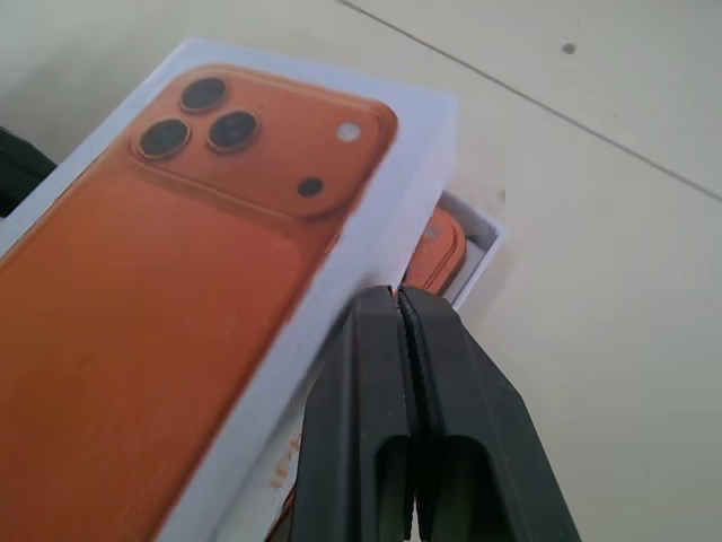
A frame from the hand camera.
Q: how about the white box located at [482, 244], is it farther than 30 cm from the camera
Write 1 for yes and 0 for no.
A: 0
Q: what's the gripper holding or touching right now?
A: its tips look to be right up against the side of the white box, but it's not clear that they're gripping anything.
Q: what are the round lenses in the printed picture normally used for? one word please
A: photography
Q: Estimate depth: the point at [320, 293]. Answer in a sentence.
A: That's 9 cm.
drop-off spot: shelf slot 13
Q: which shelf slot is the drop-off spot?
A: slot 13
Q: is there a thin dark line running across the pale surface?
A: yes, a thin dark line runs diagonally across it at the upper right.
